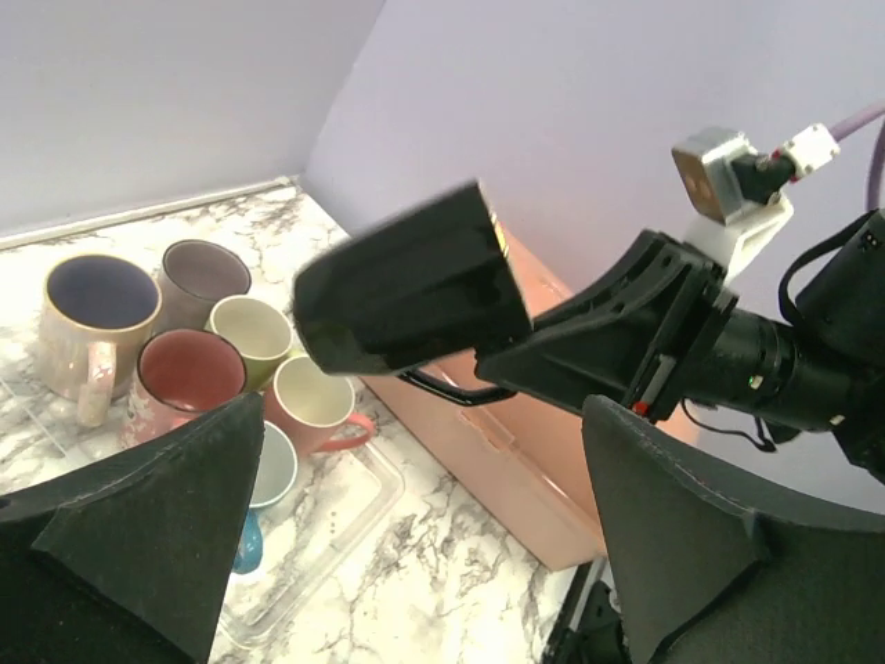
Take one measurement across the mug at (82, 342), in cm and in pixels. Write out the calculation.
Physical size ≈ 13.5 cm
Edges: (61, 395), (117, 258)
Apparent size = √((117 - 61)² + (395 - 258)²) = 148 px
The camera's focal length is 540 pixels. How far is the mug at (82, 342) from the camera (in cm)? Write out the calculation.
Distance from the camera = focal length × physical size / apparent size = 540 × 13.5 / 148 = 49.3 cm
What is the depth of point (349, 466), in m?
0.62
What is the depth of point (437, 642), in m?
0.54
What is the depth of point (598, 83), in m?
0.67
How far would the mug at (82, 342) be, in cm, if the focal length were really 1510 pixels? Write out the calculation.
Distance from the camera = focal length × physical size / apparent size = 1510 × 13.5 / 148 = 137.7 cm
